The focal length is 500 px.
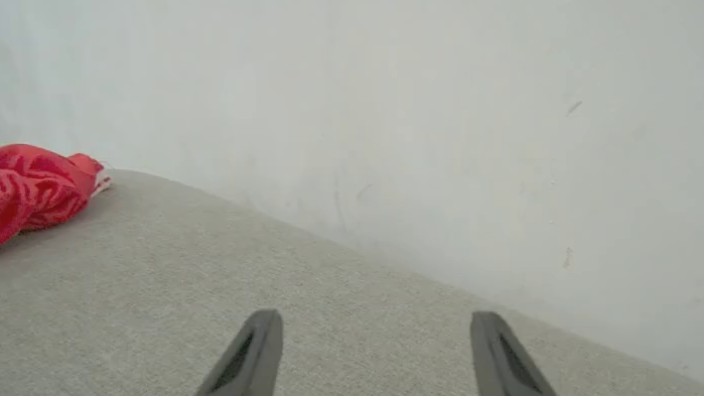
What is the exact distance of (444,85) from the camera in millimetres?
458

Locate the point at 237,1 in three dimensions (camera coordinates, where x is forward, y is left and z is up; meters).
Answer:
(0.584, 0.127, 0.215)

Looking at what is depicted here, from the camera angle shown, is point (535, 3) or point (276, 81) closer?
point (535, 3)

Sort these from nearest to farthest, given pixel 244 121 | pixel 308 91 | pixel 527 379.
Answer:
pixel 527 379, pixel 308 91, pixel 244 121

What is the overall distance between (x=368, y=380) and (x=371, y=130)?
1.051 ft

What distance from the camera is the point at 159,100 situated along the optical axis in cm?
73.4

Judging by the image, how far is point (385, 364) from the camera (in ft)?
0.87

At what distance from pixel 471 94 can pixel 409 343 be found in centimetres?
24.6

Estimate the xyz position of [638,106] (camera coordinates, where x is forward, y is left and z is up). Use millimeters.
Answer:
(365, -210, 68)

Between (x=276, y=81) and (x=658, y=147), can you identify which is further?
(x=276, y=81)

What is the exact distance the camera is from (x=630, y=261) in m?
0.40

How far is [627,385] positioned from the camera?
0.888 feet

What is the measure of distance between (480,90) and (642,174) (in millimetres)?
148

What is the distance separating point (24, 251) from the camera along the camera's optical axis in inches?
14.31

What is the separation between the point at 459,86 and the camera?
44.9cm

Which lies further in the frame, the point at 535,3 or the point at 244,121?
the point at 244,121

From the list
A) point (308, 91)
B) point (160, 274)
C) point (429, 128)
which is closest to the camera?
point (160, 274)

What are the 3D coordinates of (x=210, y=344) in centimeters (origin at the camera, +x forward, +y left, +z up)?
(27.0, 7.8, -8.1)

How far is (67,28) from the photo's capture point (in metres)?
0.82

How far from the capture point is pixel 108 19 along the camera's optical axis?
74.4 cm

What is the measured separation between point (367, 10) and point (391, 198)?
0.598 feet

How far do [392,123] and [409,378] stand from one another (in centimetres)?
30.3

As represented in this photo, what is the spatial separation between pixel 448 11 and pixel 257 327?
0.40 m
